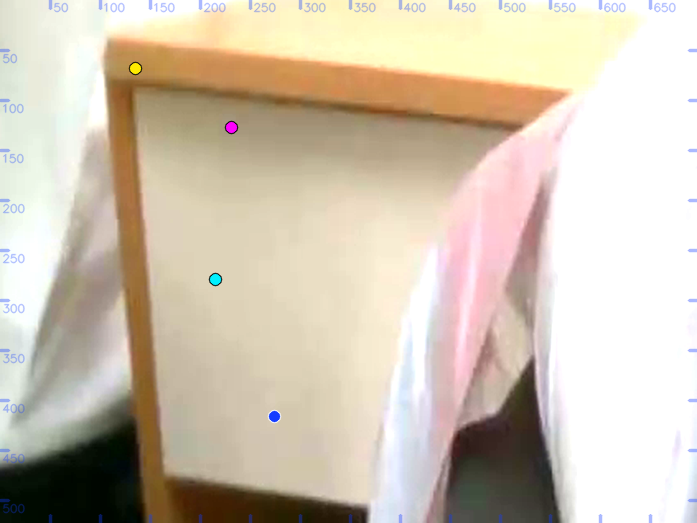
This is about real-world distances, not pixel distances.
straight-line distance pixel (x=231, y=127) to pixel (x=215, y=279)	0.06 m
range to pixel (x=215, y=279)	0.40 m
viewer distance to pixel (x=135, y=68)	0.38 m
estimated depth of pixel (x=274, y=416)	0.41 m
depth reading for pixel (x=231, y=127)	0.38 m
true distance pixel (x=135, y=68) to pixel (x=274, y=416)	0.13 m
